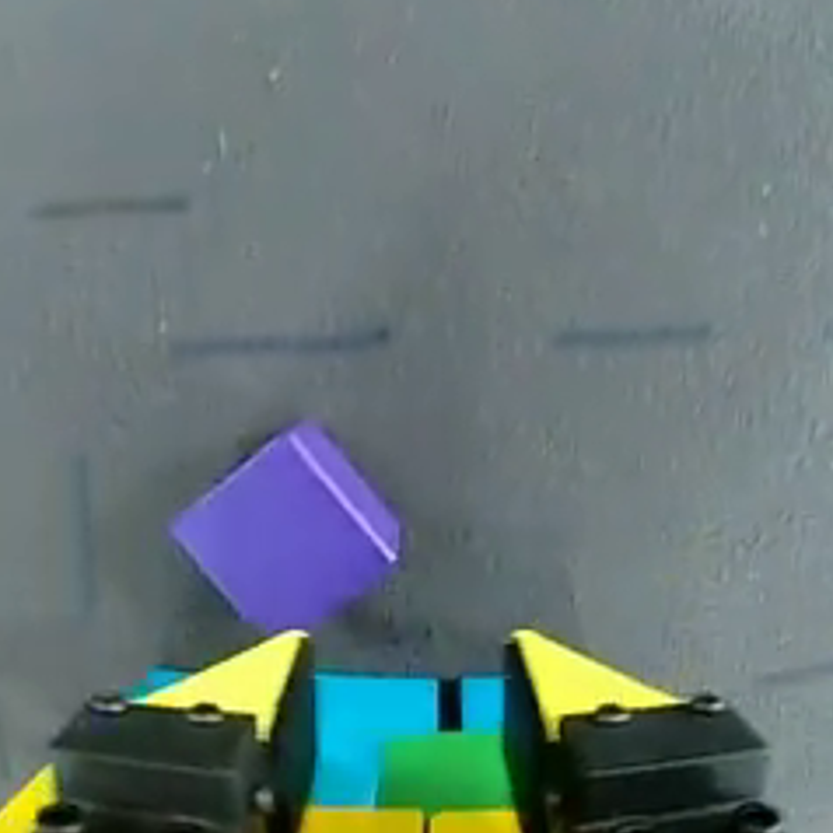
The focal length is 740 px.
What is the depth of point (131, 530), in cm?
15.5
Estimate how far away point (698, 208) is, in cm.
15.3
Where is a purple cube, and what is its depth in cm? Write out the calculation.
Position in the image: (285, 530)
Opposite edges: (235, 466), (348, 605)
Apparent size = sqrt((348 - 235)^2 + (605 - 466)^2) = 179 px
True size ≈ 3.1 cm
Depth = focal length * true size / apparent size = 740 * 3.1 / 179 = 12.8 cm
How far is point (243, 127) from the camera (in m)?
0.15
